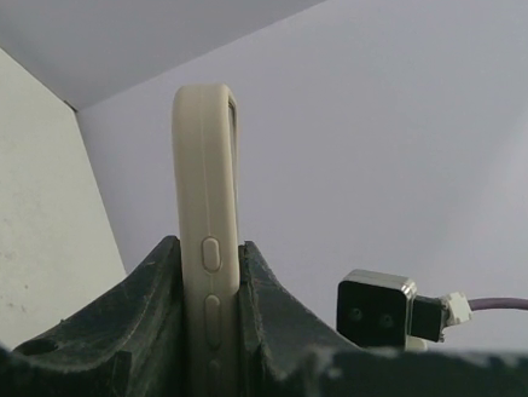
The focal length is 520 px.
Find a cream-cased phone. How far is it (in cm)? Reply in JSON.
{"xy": [202, 104], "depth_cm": 10.7}
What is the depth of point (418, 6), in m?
0.942
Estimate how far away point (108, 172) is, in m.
0.951
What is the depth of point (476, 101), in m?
0.880
